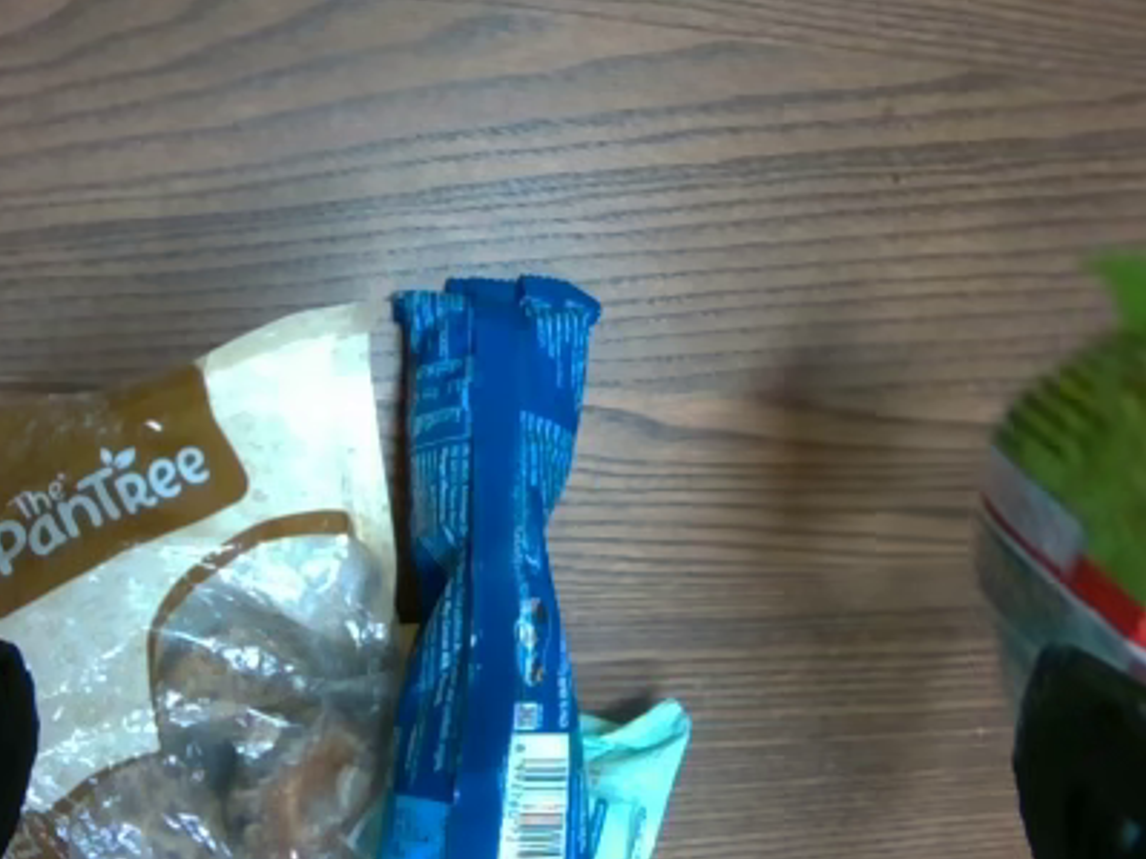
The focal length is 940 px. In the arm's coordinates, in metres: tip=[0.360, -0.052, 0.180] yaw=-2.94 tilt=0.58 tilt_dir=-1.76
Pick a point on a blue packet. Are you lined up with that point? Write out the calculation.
Blue packet: at (486, 800)
Where the gripper would land: (360, 538)
Gap right in the image ~ 0.026 m
Gap up in the image ~ -0.055 m
Image right, in the arm's axes = (cos(yaw), sin(yaw)) = (cos(-2.94), sin(-2.94)) = (-0.980, -0.200)
Image up, in the arm's axes = (-sin(yaw), cos(yaw)) = (0.200, -0.980)
Move = gap right * image right + gap up * image up = 0.026 * (-0.980, -0.200) + (-0.055) * (0.200, -0.980) = (-0.036, 0.049) m
Goal = tip + move = (0.360, -0.052) + (-0.036, 0.049) = (0.324, -0.003) m
Length of the move = sqrt((-0.036)**2 + 0.049**2) = 0.061 m
Lined up (within 0.02 m)? 0.061 >= 0.02, so no
